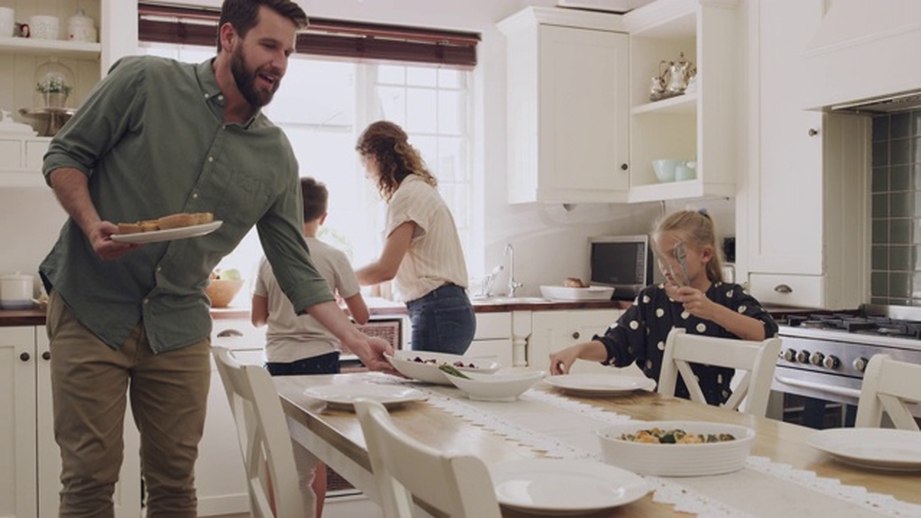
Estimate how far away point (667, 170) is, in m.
4.465
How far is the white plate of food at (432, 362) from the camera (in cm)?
220.3
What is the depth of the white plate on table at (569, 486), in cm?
121.0
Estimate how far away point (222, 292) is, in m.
3.830
